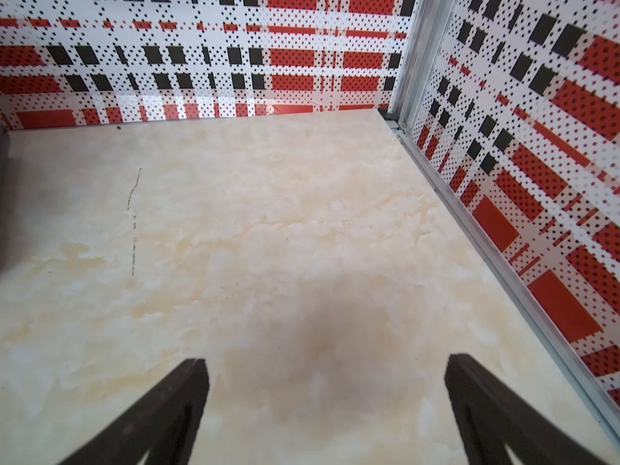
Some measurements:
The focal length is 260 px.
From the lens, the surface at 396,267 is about 10.9 in away.
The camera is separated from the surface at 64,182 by 12.4 in.
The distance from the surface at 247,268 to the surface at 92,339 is 5.0 in.
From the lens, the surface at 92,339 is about 8.4 in away.
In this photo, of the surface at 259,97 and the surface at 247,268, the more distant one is the surface at 259,97.
